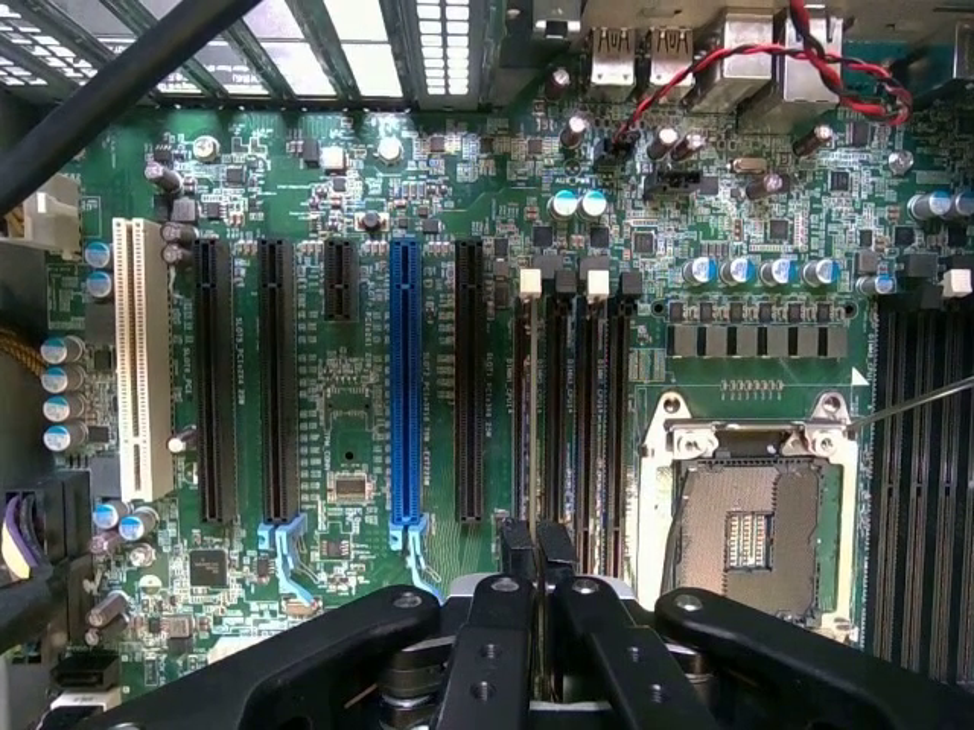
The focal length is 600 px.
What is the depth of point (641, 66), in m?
0.185
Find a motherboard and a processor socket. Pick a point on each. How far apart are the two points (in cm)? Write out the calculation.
Motherboard: at (349, 396), depth ~ 19.8 cm
Processor socket: at (752, 526), depth ~ 20.4 cm
Gap across the image ~ 14.4 cm
Depth gap = 20.4 - 19.8 = 0.6 cm
Total distance = sqrt(gap across the image**2 + depth gap**2) = sqrt(14.4**2 + 0.6**2) = 14.4 cm
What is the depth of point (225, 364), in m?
0.192
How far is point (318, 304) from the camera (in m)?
0.196
